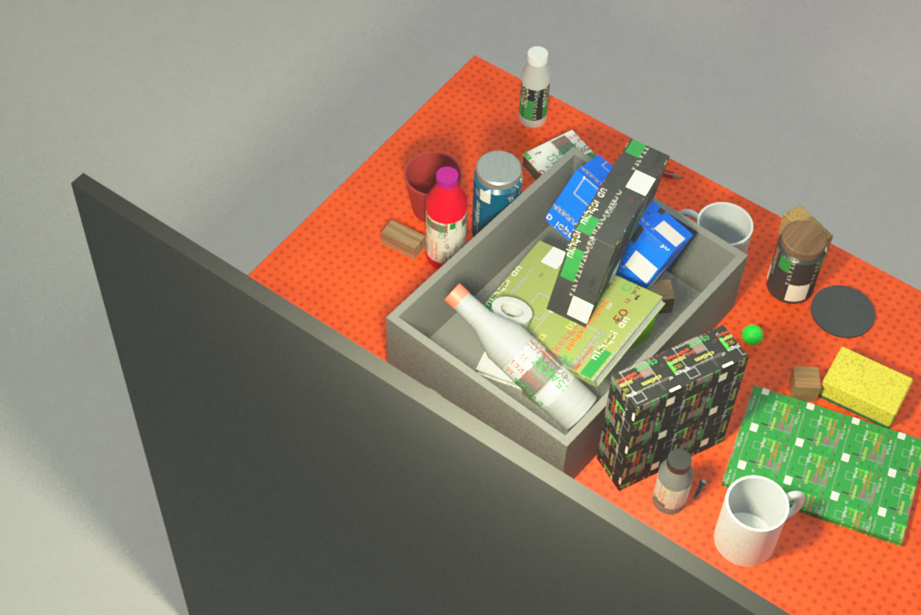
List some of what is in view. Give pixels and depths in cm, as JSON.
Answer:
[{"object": "cube", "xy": [804, 383], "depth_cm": 208.7}, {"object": "book", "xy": [829, 463], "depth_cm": 204.2}]

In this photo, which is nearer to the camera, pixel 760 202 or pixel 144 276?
pixel 144 276

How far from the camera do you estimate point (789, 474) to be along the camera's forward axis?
6.662 ft

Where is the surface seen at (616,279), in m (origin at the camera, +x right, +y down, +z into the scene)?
(0.209, -0.037, 2.073)

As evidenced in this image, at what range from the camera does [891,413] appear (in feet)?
6.753

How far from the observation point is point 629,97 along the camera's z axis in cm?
352.8

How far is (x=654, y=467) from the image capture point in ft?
6.627

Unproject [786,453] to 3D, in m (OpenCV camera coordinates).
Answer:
(0.430, 0.192, 2.049)

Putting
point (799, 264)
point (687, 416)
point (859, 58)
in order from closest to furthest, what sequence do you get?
point (687, 416)
point (799, 264)
point (859, 58)

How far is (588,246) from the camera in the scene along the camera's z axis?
76.49 inches

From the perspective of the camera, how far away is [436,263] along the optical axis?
222.3 cm

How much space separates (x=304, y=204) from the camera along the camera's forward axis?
130.69 inches

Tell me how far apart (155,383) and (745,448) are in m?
0.782

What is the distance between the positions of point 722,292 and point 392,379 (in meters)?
0.650

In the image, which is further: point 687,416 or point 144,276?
point 687,416

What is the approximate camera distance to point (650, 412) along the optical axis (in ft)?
6.191

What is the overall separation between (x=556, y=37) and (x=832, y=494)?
186.1cm

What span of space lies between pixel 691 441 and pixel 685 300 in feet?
0.866
